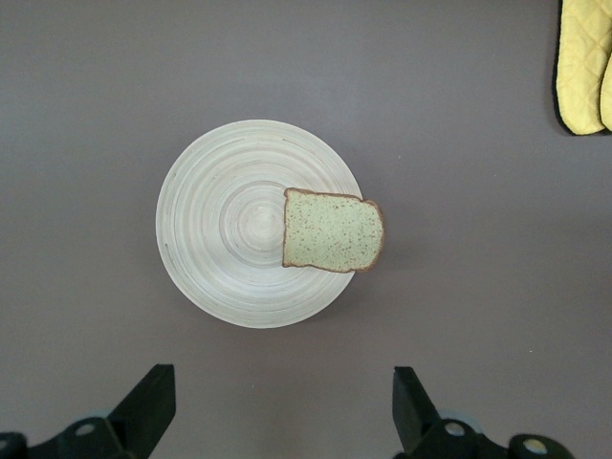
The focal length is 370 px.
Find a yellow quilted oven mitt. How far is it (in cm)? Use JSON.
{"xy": [585, 42], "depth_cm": 50.0}
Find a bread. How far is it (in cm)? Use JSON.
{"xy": [335, 231], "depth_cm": 51.5}
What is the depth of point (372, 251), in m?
0.505
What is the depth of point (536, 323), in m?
0.588
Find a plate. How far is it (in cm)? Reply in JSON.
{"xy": [220, 220], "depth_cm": 55.1}
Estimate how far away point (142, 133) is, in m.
0.535
